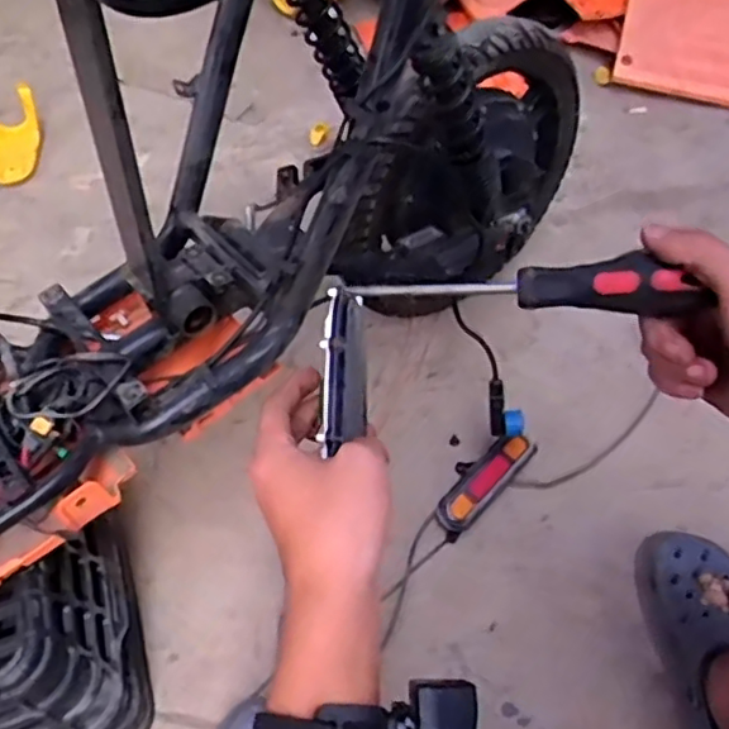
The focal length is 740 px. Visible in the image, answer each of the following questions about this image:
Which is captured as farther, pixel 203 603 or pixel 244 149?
pixel 244 149

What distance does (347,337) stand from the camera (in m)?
0.427

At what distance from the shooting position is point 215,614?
860mm

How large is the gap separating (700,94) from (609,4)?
310mm

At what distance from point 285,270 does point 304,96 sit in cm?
87.4

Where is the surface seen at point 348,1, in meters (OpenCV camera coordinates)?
(-0.037, -0.822, 1.680)

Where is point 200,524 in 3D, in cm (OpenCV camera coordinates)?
(-21.3, 20.8, 94.9)

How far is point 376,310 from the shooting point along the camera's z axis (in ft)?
3.305

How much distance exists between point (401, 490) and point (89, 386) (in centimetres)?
40.1

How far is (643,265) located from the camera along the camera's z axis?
1.297 ft

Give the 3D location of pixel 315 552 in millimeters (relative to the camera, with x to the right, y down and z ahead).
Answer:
(-22, 85, 333)

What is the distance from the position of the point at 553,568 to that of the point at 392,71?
0.592 metres

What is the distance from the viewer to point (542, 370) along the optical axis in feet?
3.180

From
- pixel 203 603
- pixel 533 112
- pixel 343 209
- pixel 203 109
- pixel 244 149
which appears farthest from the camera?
pixel 244 149

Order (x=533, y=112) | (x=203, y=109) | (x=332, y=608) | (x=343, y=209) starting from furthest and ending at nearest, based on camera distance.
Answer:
(x=533, y=112), (x=203, y=109), (x=343, y=209), (x=332, y=608)

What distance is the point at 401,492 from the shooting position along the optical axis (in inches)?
35.58

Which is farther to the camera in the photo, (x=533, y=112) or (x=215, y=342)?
(x=533, y=112)

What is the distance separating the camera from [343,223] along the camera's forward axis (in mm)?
650

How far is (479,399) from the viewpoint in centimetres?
103.2

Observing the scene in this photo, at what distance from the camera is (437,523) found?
2.925ft

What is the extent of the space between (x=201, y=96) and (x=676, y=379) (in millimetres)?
553

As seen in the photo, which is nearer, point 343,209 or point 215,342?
point 343,209

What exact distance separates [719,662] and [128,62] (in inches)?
60.60
